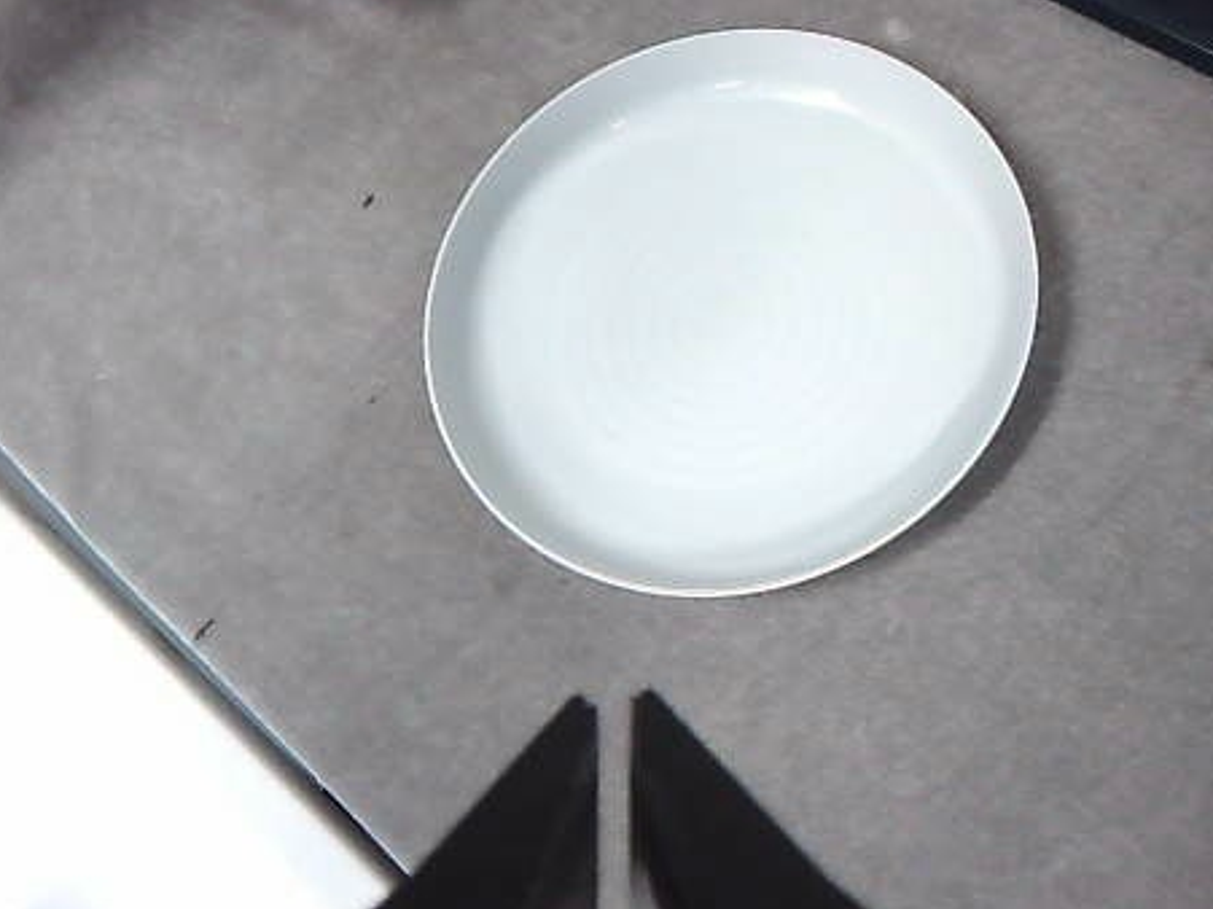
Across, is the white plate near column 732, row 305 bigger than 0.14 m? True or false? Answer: True.
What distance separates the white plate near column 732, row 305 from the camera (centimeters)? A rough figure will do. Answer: Approximately 38 cm.
